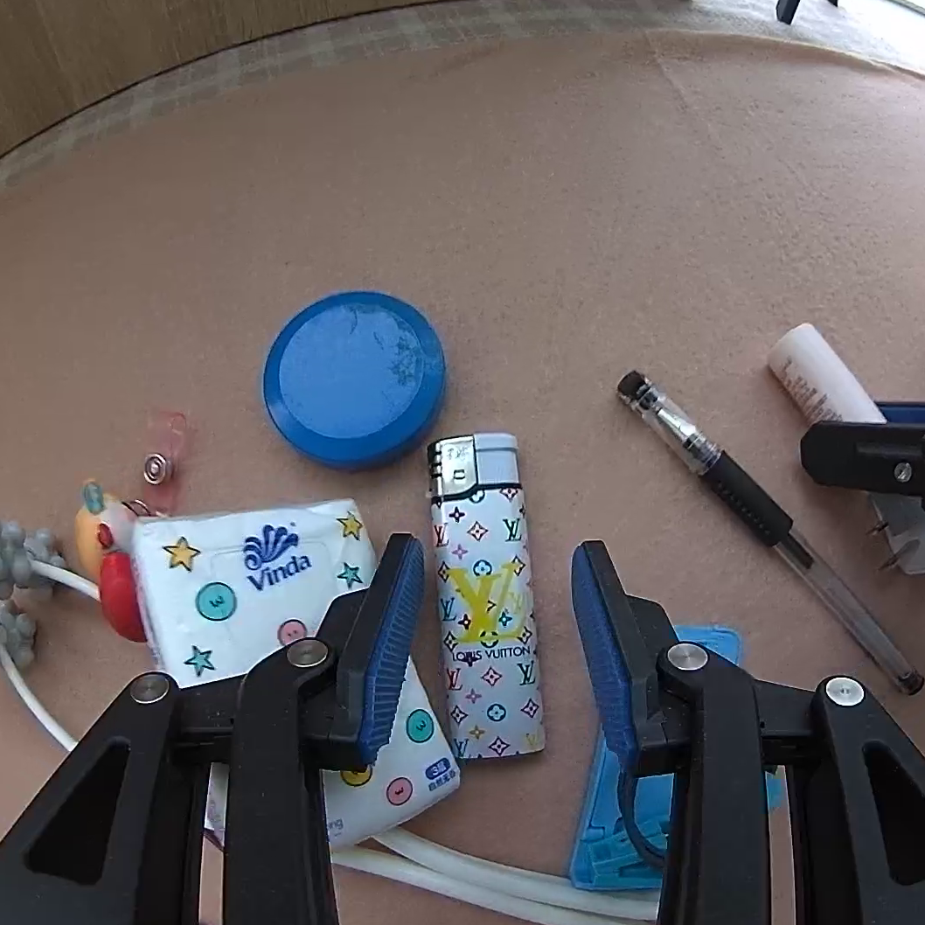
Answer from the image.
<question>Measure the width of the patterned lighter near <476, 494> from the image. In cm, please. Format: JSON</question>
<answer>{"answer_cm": 2.2}</answer>
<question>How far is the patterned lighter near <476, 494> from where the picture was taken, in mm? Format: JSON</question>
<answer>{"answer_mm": 130}</answer>
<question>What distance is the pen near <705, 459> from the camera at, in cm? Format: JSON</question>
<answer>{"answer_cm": 13.9}</answer>
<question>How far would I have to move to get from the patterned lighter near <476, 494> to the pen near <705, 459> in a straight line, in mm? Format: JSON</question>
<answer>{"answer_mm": 63}</answer>
